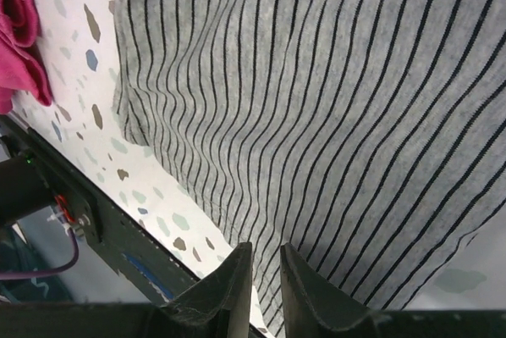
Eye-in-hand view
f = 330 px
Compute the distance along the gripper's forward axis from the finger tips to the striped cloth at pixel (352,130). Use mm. 15 millimetres
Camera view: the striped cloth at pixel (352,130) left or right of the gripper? right
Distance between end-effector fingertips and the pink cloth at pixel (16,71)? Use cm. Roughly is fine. 27 centimetres
